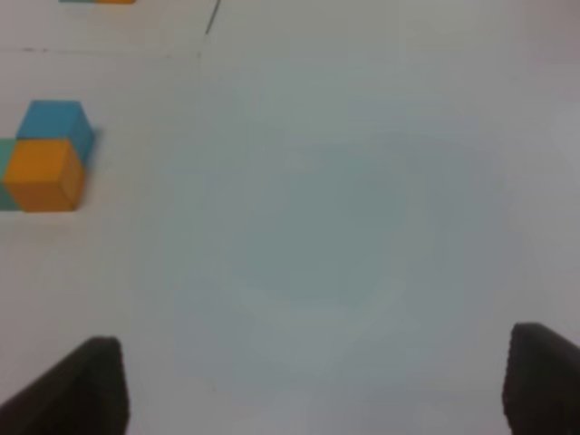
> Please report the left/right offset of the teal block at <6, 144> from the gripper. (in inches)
8.4 inches left
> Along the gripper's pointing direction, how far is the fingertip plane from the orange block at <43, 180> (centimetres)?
Roughly 29.9 centimetres
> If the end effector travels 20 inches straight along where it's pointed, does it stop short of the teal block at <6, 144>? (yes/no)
No
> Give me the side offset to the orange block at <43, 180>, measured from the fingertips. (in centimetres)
17.8 centimetres left
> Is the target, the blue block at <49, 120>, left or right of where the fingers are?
Left
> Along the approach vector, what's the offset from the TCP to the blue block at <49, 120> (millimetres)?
Roughly 352 millimetres
